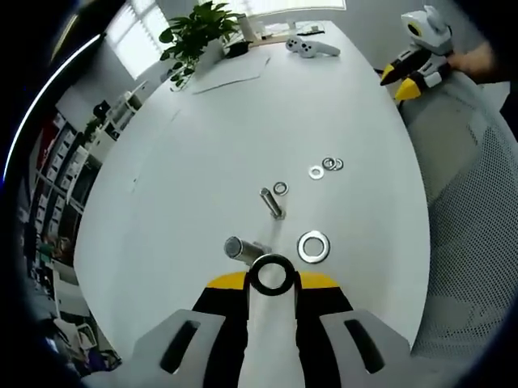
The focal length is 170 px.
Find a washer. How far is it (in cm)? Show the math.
Pixel: (317, 234)
Edges: (313, 230), (313, 263)
Apparent size = 263 - 230 = 33 px
Physical size ≈ 3.7 cm
Depth = focal length × physical size / apparent size = 170 × 3.7 / 33 = 19.1 cm
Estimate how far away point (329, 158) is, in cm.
22.2
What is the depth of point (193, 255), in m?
0.216
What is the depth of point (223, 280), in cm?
9.4
